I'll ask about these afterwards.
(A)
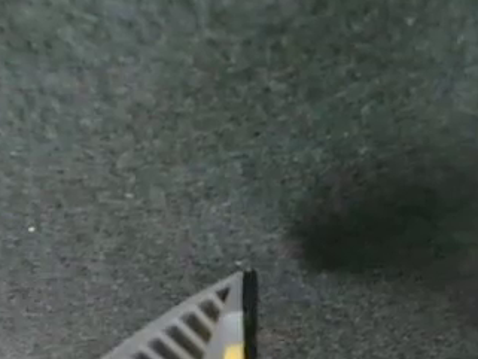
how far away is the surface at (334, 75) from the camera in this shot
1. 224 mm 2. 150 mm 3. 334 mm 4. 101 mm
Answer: 4
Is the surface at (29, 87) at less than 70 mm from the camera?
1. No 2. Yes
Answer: 1
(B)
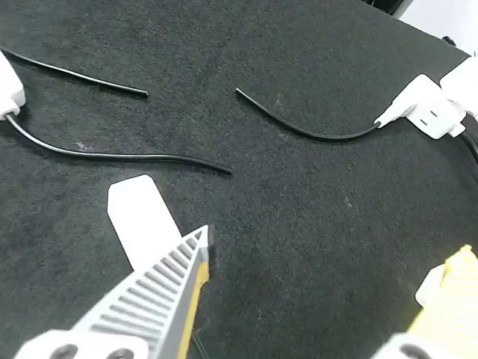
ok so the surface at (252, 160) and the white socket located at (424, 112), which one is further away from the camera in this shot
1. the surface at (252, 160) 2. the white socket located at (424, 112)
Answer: 2
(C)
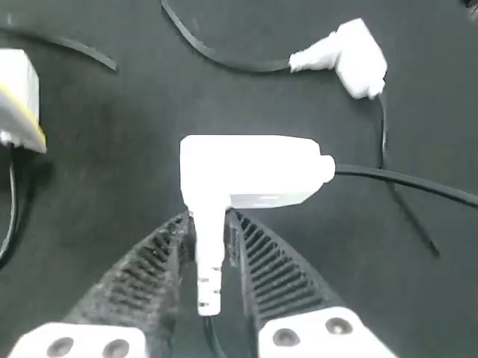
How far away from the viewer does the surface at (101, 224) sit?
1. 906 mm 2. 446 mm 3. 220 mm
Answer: 3
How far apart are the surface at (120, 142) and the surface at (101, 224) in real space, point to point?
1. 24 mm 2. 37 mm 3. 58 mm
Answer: 3
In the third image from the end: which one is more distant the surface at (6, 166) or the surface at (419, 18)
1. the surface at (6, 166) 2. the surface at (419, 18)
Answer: 1
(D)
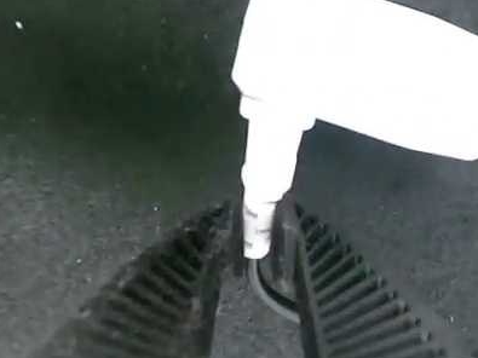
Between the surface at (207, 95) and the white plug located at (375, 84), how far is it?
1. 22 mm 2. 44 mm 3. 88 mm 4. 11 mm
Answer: 2
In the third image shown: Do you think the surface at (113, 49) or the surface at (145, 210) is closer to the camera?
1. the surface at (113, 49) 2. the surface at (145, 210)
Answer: 2
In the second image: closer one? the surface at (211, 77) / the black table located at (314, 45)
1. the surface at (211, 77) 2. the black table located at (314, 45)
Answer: 1
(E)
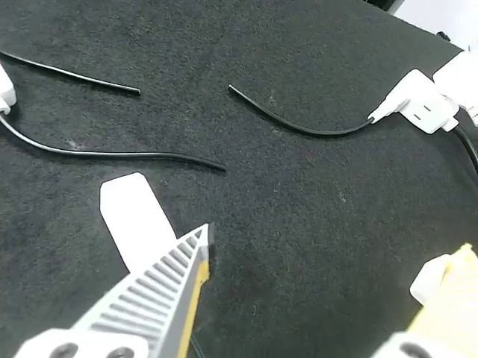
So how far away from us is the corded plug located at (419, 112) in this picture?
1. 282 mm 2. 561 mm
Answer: 1
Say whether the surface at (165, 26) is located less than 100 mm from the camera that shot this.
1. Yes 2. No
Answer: 2
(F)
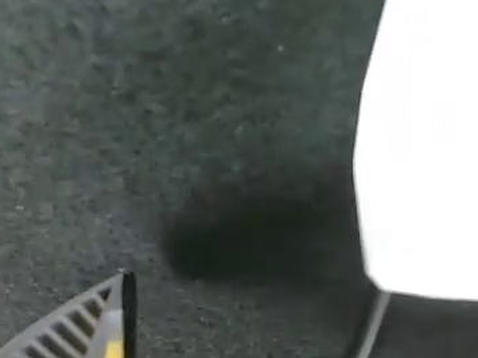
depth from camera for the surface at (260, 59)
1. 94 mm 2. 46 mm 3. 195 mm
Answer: 1
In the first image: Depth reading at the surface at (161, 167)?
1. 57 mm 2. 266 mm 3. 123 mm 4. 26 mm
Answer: 3
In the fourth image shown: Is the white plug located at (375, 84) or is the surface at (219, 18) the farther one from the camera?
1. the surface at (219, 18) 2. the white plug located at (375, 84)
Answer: 1
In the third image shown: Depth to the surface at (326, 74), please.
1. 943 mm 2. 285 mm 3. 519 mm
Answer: 2
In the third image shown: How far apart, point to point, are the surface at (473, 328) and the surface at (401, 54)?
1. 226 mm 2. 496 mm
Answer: 1
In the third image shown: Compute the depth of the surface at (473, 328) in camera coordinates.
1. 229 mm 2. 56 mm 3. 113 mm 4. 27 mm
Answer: 1
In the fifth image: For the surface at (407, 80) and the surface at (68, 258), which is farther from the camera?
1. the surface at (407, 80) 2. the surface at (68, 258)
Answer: 1
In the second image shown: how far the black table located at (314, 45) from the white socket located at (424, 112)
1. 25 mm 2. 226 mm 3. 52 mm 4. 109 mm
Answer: 4
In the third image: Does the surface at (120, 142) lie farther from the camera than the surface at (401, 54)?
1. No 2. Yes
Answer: 1
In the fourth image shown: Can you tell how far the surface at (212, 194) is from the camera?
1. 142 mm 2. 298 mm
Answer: 1
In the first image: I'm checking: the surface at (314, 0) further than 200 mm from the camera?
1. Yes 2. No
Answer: 2
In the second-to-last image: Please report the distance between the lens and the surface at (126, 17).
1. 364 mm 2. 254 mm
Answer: 2
